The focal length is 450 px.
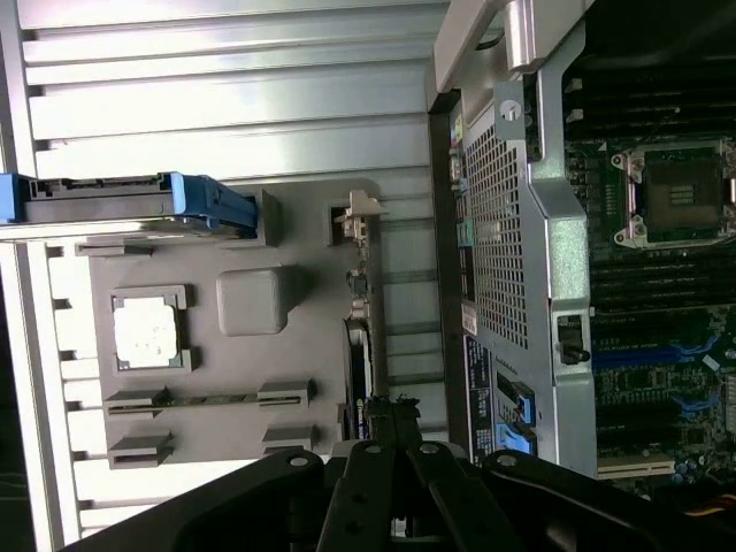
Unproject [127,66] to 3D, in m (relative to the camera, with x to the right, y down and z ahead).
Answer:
(-0.178, -0.160, 0.332)

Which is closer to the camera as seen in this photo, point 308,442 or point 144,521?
point 144,521

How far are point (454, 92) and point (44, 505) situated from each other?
433 mm

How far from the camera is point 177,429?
1.118 ft

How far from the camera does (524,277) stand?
20.3 cm

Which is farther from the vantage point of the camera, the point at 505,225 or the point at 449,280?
the point at 449,280

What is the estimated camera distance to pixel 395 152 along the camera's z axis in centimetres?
33.7

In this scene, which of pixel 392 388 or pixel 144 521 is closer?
pixel 144 521

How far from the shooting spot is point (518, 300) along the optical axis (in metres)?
0.215

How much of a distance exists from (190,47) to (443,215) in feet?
0.735

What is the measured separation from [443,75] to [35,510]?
1.437 ft

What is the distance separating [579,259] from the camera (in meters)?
0.177

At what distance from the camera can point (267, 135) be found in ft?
1.101

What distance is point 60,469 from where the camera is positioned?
0.352 metres

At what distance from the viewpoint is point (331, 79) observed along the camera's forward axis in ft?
1.093

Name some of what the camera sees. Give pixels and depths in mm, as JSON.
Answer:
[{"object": "gpu", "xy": [359, 339], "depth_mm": 268}]

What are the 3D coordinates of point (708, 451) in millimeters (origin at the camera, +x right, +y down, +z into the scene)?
(259, 129, 339)

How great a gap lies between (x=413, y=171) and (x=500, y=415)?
0.189m
